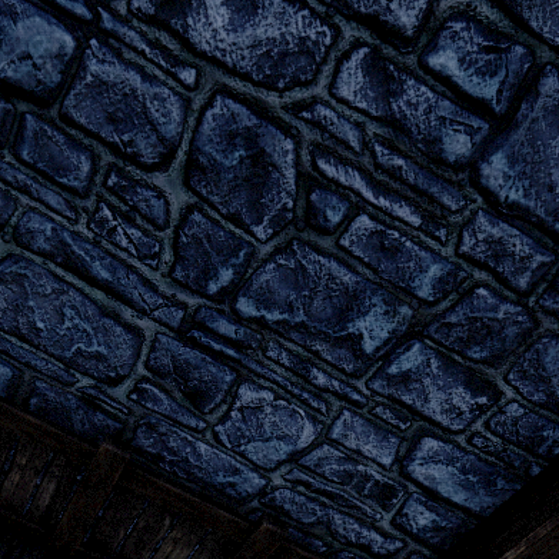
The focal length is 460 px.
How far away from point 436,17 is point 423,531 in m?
2.52

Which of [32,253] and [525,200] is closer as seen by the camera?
[525,200]

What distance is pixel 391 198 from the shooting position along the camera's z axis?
190 centimetres

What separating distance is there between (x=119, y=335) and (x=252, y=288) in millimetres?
730

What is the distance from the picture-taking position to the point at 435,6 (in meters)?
1.66

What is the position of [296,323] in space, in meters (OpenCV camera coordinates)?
(0.08, 0.22, 2.14)

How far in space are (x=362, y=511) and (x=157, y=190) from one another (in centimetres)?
204

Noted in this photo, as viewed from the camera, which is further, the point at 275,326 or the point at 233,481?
the point at 233,481

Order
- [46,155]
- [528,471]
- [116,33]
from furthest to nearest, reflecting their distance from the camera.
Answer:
[528,471] → [46,155] → [116,33]

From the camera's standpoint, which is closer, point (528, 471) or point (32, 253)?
point (32, 253)

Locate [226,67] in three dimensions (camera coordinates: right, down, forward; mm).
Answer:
(-202, -790, 1788)

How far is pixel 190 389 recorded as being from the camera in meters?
2.33

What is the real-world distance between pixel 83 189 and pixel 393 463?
80.3 inches

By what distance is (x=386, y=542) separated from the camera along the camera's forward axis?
2597mm

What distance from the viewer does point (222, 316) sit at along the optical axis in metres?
2.16

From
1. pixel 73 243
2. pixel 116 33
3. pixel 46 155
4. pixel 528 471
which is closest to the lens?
pixel 116 33

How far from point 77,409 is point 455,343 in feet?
6.53

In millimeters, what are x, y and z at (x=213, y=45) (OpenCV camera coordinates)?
(-246, -862, 1764)

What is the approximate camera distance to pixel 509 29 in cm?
167

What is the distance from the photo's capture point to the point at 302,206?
1946 mm

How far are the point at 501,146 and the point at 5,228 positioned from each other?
84.3 inches

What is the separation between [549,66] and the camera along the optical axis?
5.56ft

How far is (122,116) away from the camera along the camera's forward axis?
1.88m
